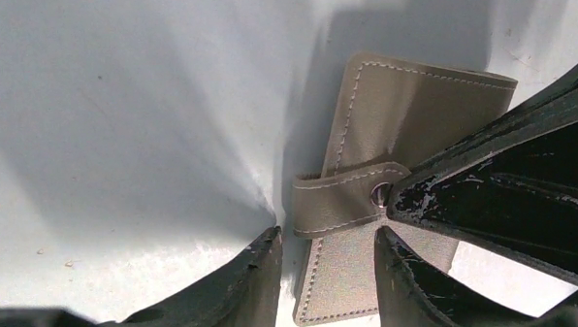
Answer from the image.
Question: Determine the additional camera distance of the spot at pixel [551, 244] over the spot at pixel [429, 295]. Answer in metres.
Answer: Estimated 0.038 meters.

Question: How far is the spot at pixel [205, 127] from where the picture was taken in metres?
Answer: Close to 0.122 meters.

Question: nearer the camera? the spot at pixel [564, 33] or the spot at pixel [333, 32]
Answer: Pretty sure it's the spot at pixel [333, 32].

Question: What's the distance to the spot at pixel [98, 164] from the camera position in metres?
Answer: It's 0.114 meters away.

Question: Report the depth value at the spot at pixel [154, 269]. Answer in metres.
Answer: Roughly 0.136 meters from the viewpoint.

